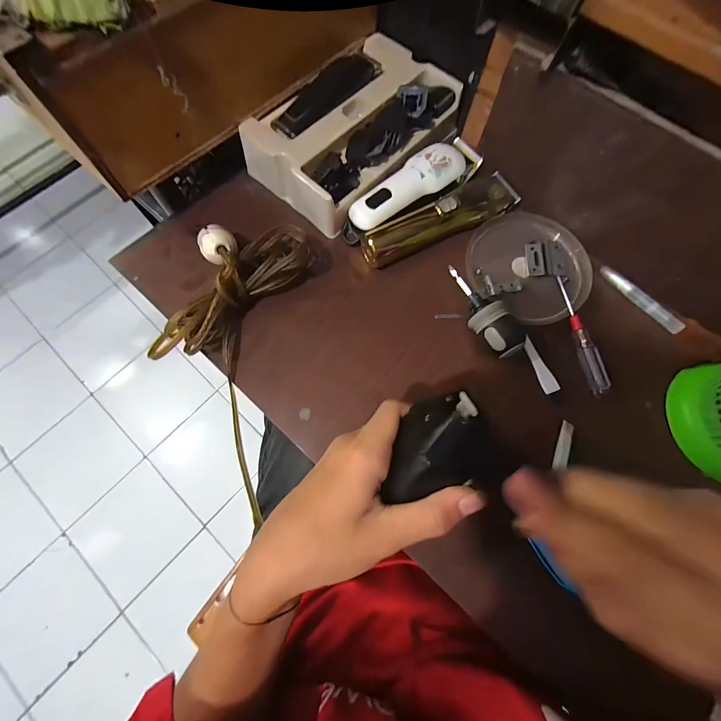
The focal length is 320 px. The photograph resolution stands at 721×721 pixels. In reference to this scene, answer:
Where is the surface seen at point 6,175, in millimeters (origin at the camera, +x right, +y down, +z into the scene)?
(-1597, -833, 1452)

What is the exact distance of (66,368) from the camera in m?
1.23

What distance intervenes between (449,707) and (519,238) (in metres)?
0.44

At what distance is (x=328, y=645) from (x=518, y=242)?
45.2cm

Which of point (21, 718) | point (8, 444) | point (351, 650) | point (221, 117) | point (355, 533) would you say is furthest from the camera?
point (8, 444)

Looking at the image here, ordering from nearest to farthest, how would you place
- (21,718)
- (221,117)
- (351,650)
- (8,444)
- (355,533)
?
(355,533) → (351,650) → (221,117) → (21,718) → (8,444)

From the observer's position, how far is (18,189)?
1.42 m

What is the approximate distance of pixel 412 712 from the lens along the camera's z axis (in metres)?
0.24

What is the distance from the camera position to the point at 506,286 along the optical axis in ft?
1.16

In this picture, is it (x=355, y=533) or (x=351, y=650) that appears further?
(x=351, y=650)

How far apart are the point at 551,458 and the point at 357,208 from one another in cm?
31.3

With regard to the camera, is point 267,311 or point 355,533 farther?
point 267,311

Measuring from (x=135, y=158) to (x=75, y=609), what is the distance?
4.492 feet

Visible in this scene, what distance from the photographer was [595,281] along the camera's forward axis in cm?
35.1

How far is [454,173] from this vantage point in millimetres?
354

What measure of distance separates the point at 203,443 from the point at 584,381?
120.4 centimetres

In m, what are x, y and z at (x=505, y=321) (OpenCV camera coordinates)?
(0.137, -0.037, 0.305)

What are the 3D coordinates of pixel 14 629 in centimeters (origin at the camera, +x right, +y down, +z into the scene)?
(-100.3, 78.0, 93.4)

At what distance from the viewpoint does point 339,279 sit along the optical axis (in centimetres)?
35.1

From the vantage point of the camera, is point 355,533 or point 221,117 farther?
point 221,117

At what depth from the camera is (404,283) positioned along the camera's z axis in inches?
13.88

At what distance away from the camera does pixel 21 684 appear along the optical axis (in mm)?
903

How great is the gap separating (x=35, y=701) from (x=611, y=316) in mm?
1610
